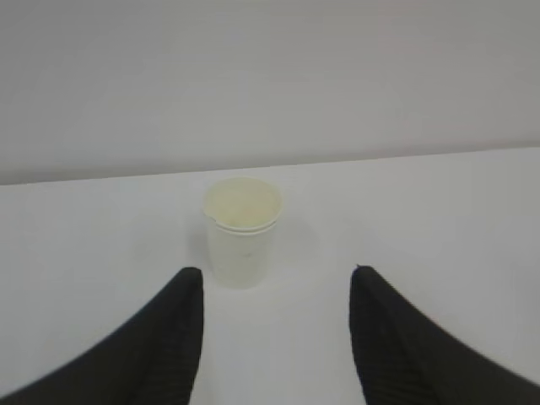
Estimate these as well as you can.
Q: Which object lies further away from the lens, point [44, 65] or point [401, 174]?
A: In this photo, of point [44, 65] and point [401, 174], the more distant one is point [401, 174].
Q: Can you tell me whether point [236, 330] or point [478, 44] is closer to the camera?
A: Of point [236, 330] and point [478, 44], nearest the camera position is point [236, 330].
Q: Is point [217, 243] farther from the camera than point [315, 164], or is it the other way around?
A: Comparing how far point [217, 243] and point [315, 164] are from the camera, the farther is point [315, 164].
Q: How far does the camera sit from point [306, 279]?
A: The camera sees point [306, 279] at a depth of 407 millimetres.
Q: how far between point [315, 164] and point [217, 243]
A: From point [315, 164] to point [217, 243] it is 256 millimetres.
Q: Tell me the distance between point [306, 279] and point [44, 65].
A: Taking depth into account, point [306, 279] and point [44, 65] are 348 millimetres apart.
Q: Please give distance of point [478, 44] from point [401, 174].
A: The distance of point [478, 44] from point [401, 174] is about 184 millimetres.
